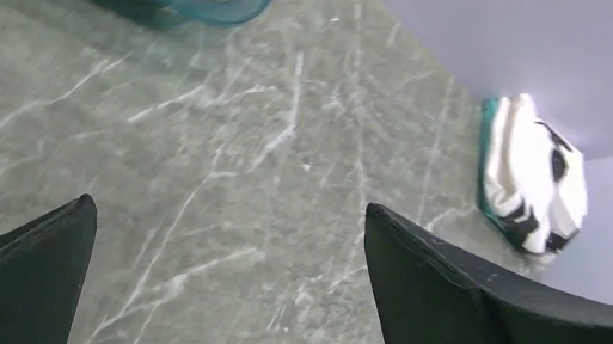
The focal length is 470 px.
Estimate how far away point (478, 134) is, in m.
0.760
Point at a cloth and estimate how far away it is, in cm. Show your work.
Pixel: (533, 197)
Endpoints: (532, 103), (532, 253)
Span in the image = 253 − 103 = 150 px
True span ≈ 24.3 cm
Depth = focal length × true span ÷ span in the image = 470 × 24.3 ÷ 150 = 76.1 cm
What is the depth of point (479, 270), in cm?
9.1
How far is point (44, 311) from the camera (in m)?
0.114
